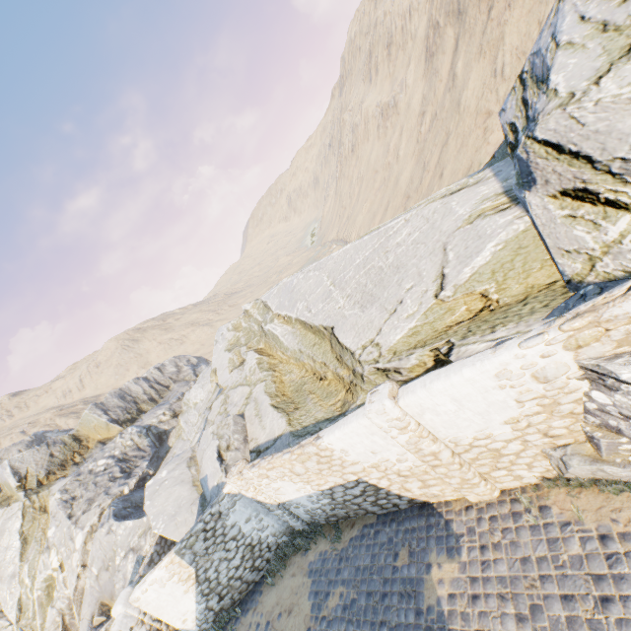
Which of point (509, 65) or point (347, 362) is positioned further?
point (509, 65)

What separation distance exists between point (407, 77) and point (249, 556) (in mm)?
64228

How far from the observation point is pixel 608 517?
492 centimetres

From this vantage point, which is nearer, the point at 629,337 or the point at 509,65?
the point at 629,337

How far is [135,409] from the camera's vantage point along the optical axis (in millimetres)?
29594

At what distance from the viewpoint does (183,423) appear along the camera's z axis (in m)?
22.0

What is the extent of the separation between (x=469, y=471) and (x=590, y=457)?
199 cm

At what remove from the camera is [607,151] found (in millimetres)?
4715

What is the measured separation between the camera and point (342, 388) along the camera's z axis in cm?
1080

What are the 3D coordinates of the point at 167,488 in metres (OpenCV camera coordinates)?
(-6.49, 7.57, 13.80)

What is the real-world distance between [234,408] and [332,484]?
8.39 meters

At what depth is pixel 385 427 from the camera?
616 cm

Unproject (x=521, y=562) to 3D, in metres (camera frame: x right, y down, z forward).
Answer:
(3.52, 4.23, 5.41)

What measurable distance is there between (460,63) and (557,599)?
4606 cm

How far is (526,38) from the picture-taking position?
84.5 feet

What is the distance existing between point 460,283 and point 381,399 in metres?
3.50

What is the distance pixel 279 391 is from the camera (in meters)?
13.2

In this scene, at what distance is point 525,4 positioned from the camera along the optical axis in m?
26.5

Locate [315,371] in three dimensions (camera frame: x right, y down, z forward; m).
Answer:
(-0.02, 2.19, 12.38)

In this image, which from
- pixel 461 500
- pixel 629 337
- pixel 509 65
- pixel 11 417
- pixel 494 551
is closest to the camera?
pixel 629 337

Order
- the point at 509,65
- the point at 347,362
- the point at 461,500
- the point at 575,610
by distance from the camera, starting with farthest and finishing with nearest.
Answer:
the point at 509,65, the point at 347,362, the point at 461,500, the point at 575,610

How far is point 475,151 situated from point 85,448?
143ft

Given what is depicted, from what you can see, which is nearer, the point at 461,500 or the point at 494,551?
the point at 494,551
